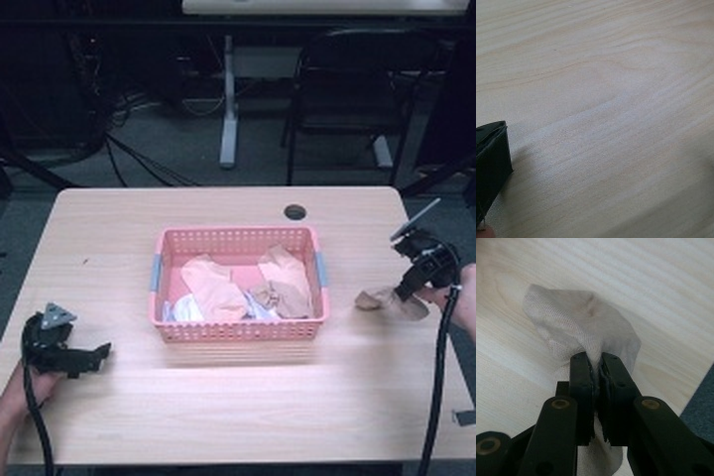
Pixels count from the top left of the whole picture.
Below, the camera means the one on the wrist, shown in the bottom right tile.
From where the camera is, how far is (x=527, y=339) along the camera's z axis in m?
0.192

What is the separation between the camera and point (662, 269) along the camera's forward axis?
19.9 cm

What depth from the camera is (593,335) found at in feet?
0.406

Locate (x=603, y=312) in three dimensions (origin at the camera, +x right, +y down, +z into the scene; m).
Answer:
(0.006, -0.037, 0.177)

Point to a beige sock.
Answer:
(583, 324)

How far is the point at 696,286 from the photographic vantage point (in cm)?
20.3

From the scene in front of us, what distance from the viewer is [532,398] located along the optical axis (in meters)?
0.197

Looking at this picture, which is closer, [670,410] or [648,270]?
[670,410]

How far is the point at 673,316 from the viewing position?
203 mm

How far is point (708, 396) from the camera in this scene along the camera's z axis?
947 millimetres

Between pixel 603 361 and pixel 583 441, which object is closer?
pixel 583 441

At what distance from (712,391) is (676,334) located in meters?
0.863

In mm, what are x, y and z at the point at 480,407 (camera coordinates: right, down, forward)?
(-108, 48, 194)

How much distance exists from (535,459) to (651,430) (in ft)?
0.105

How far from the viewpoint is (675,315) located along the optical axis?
20.3 centimetres

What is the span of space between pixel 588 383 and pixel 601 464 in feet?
0.152

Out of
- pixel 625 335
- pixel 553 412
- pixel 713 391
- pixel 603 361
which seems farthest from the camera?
pixel 713 391

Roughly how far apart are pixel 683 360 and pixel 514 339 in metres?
0.158
